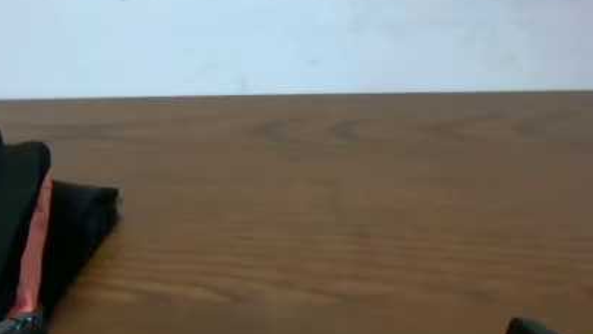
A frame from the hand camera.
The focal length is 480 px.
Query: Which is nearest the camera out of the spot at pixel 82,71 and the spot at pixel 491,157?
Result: the spot at pixel 491,157
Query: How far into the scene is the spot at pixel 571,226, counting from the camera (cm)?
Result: ~39.1cm
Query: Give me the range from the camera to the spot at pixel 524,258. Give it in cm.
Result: ~35.7cm
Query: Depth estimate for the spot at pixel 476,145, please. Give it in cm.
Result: ~50.2cm
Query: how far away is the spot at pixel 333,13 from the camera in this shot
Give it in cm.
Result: ~57.1cm
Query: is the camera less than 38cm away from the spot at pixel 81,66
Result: no
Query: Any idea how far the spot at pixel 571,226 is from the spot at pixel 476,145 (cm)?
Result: ~13.5cm
